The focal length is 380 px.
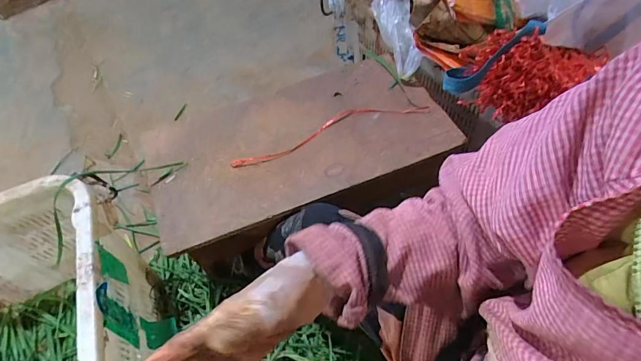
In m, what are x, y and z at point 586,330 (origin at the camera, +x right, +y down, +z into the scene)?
(0.134, 0.075, 0.191)

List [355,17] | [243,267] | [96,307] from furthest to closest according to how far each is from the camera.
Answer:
[355,17] > [243,267] > [96,307]

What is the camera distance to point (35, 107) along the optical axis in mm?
1142

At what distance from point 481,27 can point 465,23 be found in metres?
0.04

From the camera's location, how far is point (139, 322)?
25.11 inches

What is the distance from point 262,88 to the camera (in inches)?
47.89

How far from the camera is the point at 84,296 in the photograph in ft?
1.63

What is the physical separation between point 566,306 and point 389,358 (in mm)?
320

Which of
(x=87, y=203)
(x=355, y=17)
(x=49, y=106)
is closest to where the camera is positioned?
(x=87, y=203)

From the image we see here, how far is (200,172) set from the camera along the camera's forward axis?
2.319 feet

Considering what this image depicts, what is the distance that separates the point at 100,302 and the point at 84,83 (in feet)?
3.31

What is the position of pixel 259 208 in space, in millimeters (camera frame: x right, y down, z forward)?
(-105, 48, 655)

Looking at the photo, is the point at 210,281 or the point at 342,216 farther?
the point at 210,281

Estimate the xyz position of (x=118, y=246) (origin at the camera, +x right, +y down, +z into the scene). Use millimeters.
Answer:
(-363, 119, 683)

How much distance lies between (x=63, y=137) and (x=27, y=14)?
25.91 inches

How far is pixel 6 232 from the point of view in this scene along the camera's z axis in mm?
638

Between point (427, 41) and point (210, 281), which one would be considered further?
point (210, 281)

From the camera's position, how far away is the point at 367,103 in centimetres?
78.8

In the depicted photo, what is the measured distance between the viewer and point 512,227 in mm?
274

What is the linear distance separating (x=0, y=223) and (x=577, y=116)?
0.79 m

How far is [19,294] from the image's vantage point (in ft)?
2.44

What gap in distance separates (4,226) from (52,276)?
0.17m

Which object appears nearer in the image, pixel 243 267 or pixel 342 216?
pixel 342 216
